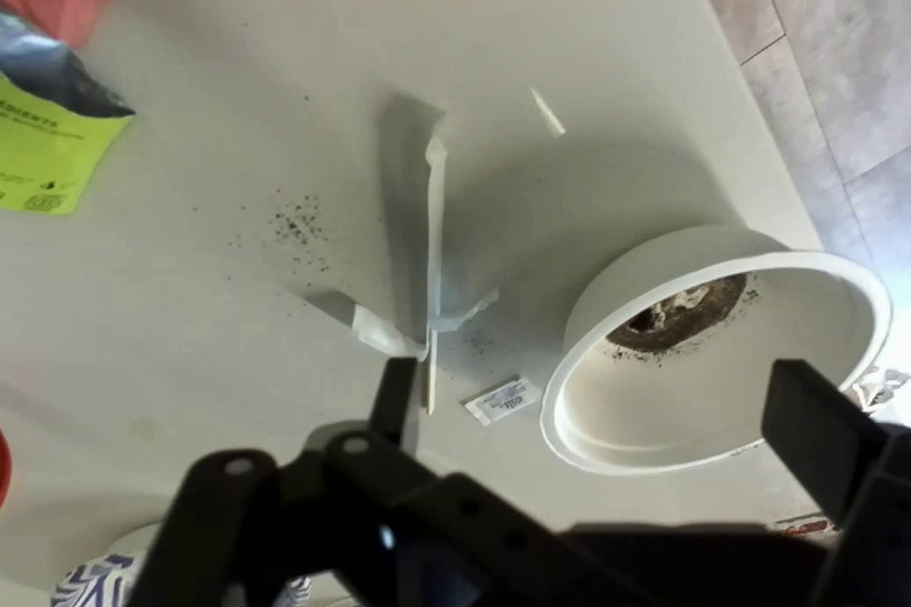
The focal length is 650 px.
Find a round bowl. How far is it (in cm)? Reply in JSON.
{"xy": [650, 412], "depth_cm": 34.7}
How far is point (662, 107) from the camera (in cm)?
24.1
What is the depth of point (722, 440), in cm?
33.7
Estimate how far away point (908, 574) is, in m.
0.076
